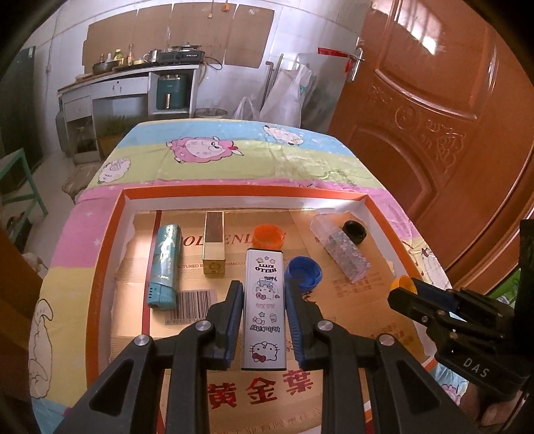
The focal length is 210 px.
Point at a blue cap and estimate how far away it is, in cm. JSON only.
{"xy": [303, 268], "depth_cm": 17.3}
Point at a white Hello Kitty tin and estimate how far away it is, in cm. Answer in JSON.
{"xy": [264, 320], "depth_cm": 10.7}
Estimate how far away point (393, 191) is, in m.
0.598
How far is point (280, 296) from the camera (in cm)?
11.8
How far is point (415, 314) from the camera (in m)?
0.111
